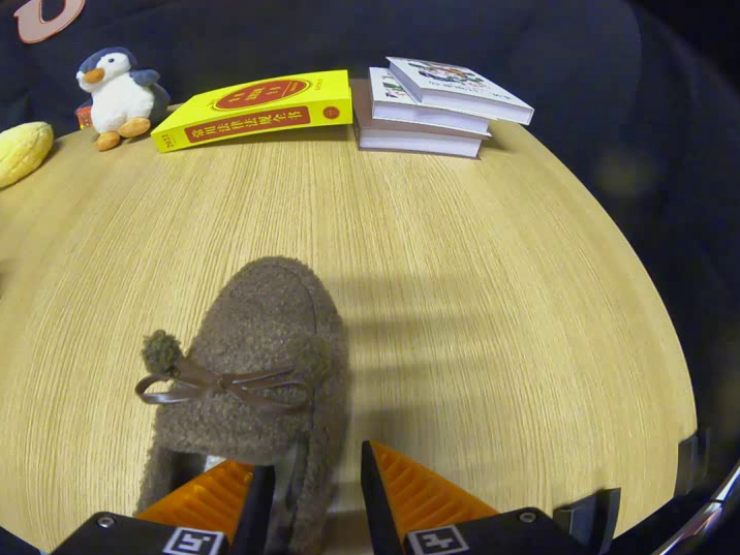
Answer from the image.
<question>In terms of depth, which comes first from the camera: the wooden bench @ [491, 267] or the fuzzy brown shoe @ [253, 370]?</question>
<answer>Pretty sure it's the fuzzy brown shoe.</answer>
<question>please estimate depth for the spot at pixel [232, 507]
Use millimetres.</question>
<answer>79 millimetres.</answer>
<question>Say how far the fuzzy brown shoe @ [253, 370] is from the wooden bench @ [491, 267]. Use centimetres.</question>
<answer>Estimated: 23 centimetres.</answer>
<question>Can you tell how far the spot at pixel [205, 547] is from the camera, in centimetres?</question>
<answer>The camera is 5 centimetres from the spot at pixel [205, 547].</answer>
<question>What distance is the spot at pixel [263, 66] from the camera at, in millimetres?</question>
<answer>The depth is 545 millimetres.</answer>
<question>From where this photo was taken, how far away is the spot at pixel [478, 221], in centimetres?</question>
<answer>Its depth is about 32 centimetres.</answer>
